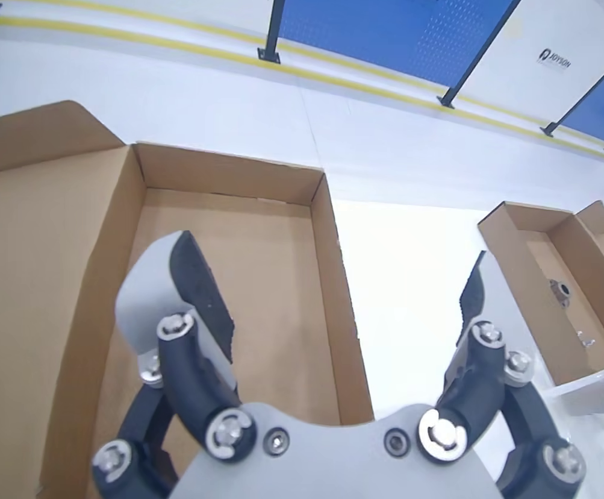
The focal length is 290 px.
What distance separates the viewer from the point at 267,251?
1.172 ft

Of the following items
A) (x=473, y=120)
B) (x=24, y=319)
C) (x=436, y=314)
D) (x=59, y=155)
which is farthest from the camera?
(x=473, y=120)

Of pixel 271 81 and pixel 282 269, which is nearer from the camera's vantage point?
pixel 282 269

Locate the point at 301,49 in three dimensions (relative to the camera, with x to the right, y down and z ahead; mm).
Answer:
(-8, -1191, 1655)

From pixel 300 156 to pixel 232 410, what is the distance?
1342 mm

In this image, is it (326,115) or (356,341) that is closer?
(356,341)

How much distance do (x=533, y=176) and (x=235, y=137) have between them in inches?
86.67

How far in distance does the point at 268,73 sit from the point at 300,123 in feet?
1.413

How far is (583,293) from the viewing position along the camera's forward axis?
0.485m

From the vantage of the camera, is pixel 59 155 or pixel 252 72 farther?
pixel 252 72

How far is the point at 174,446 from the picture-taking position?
0.788 feet

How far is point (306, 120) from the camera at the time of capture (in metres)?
1.494

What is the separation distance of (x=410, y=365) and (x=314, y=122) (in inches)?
56.38

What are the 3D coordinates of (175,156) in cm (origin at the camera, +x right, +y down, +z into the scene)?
(-13.7, -10.1, 31.7)

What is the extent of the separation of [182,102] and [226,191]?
1.163 metres

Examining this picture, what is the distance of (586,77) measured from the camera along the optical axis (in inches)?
82.83

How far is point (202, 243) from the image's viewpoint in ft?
1.110

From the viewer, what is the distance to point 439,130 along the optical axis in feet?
6.291

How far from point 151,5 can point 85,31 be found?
0.329 metres

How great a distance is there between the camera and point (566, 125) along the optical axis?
254.0 centimetres

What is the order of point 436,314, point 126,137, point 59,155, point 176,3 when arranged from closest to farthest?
point 59,155
point 436,314
point 126,137
point 176,3

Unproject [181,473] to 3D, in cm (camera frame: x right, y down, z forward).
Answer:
(-9.6, 17.7, 23.1)

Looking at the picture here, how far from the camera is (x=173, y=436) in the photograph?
244 millimetres
